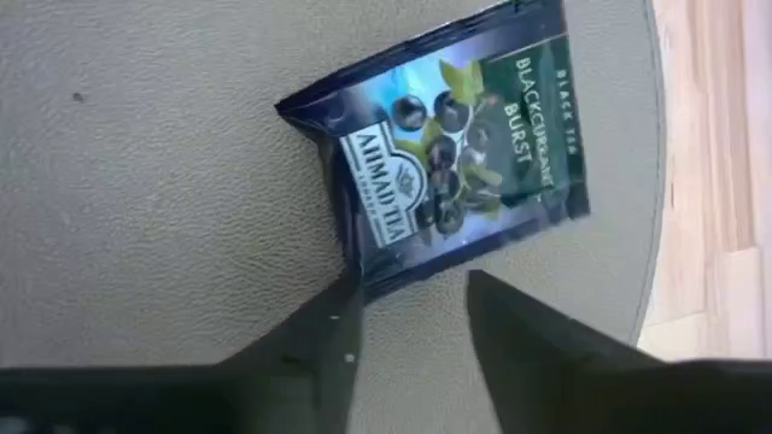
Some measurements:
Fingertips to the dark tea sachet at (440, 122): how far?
roughly 45 mm
